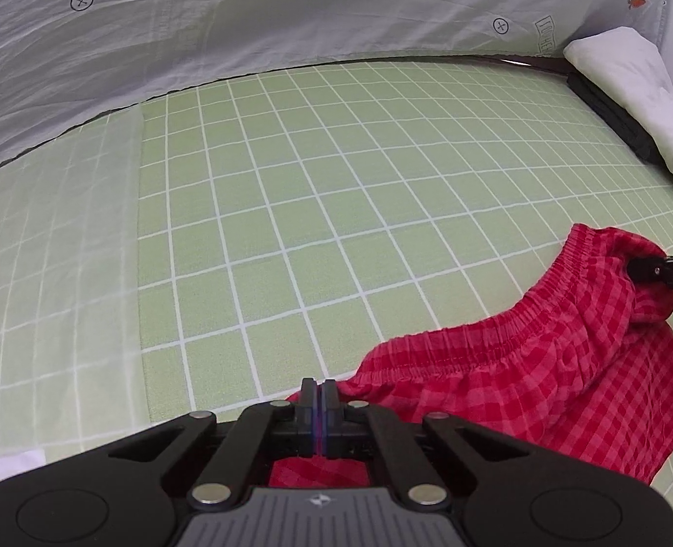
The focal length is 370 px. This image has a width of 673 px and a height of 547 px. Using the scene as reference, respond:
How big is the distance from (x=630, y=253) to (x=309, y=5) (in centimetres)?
45.3

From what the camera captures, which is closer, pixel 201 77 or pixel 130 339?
pixel 130 339

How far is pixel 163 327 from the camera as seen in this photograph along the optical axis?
206 millimetres

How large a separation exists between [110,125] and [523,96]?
22.22 inches

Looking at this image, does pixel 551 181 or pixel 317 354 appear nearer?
pixel 317 354

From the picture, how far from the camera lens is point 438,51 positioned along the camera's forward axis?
46.6cm

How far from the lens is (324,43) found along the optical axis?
0.424 metres

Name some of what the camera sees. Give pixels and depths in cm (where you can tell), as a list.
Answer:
- small white label (16, 464)
- green grid mat (320, 190): 28.5 cm

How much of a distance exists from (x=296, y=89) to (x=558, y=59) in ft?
1.812

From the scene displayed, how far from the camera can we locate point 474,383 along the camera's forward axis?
6.64 inches

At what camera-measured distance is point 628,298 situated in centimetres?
19.3

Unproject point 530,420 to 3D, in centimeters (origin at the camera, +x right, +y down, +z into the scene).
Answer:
(9.5, 6.9, 15.0)

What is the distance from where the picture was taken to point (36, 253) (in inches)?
9.10

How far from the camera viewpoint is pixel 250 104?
363mm

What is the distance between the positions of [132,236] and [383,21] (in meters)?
0.432

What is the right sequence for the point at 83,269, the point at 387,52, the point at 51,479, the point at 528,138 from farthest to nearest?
1. the point at 387,52
2. the point at 528,138
3. the point at 83,269
4. the point at 51,479

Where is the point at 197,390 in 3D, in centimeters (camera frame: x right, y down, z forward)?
(-7.7, 6.5, 18.6)

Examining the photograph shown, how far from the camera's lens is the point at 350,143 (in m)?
0.325
